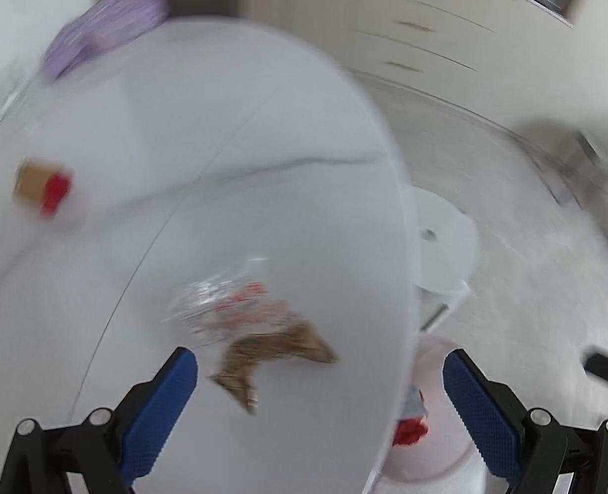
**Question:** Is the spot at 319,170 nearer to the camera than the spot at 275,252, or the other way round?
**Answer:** spot at 275,252

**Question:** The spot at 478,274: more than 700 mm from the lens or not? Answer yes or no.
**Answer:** Yes

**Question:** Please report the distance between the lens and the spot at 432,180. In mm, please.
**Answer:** 1352

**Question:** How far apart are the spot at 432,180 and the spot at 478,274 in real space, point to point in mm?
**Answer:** 505

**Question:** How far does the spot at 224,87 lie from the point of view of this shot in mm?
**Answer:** 398

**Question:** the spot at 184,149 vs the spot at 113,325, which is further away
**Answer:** spot at 184,149

